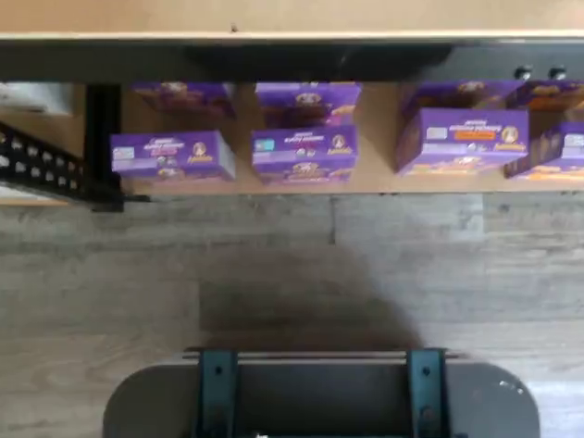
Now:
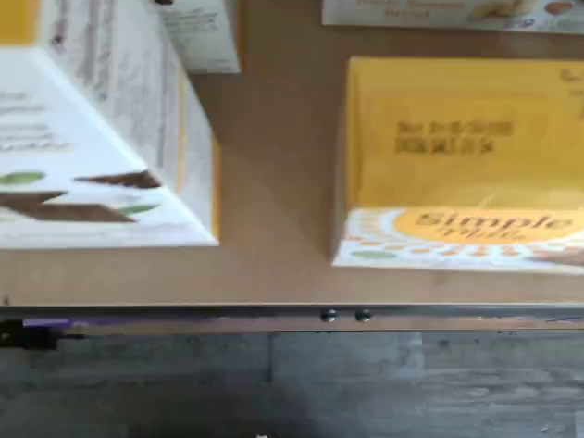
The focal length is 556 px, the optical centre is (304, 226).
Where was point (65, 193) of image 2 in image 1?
out of view
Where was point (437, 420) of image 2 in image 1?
[495, 280]
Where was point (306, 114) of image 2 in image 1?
out of view
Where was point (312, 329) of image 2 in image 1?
[377, 190]
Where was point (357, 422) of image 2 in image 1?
[418, 281]
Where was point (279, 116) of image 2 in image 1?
out of view
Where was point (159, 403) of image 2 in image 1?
[227, 263]
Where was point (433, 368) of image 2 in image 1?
[493, 231]
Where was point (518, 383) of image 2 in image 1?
[575, 245]
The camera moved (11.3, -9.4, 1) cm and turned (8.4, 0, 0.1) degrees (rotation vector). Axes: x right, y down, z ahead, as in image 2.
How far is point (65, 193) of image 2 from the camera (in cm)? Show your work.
Match in image 1: out of view, so can't triangulate
Estimated depth ≈ 17.2 cm
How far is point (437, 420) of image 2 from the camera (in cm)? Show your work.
Match in image 1: (495, 280)
Lens distortion: small
Without the rotation = (495, 280) rotated by (-8.4, 0, -0.1) degrees = (500, 364)
Disparity in x = 500 - 437 = 63 px
Pixels from centre = 500 - 304 = 196 px
Depth = (focal length · move right - pixels from centre · move ahead) / disparity = (556 · 11.3 - 196 · 1) / 63 = (6282.8 - 196) / 63 = 6086.8 / 63 = 96.6 cm
